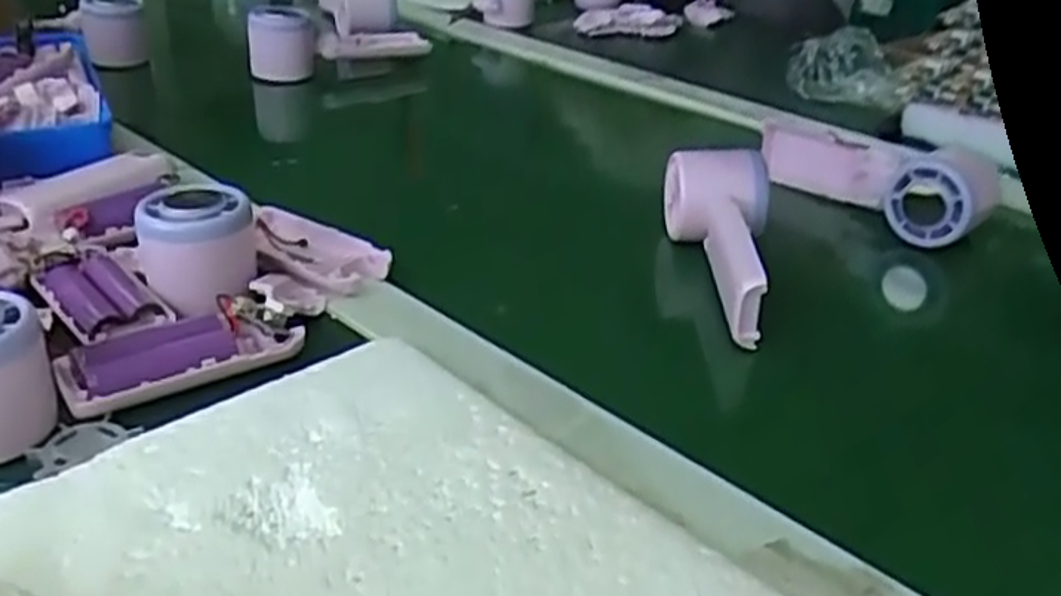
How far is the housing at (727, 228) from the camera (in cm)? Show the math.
Edges: (743, 148), (743, 349)
Actual size: about 11.3 cm
Size in the image = 349 - 148 = 201 px
Focal length: about 980 px
Depth = focal length * actual size / size in the image = 980 * 11.3 / 201 = 55.1 cm
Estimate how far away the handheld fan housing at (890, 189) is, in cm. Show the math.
Edges: (766, 166), (1000, 199)
Actual size: about 15.8 cm
Size in the image = sqrt((1000 - 766)^2 + (199 - 166)^2) = 236 px
Depth = focal length * actual size / size in the image = 980 * 15.8 / 236 = 65.6 cm
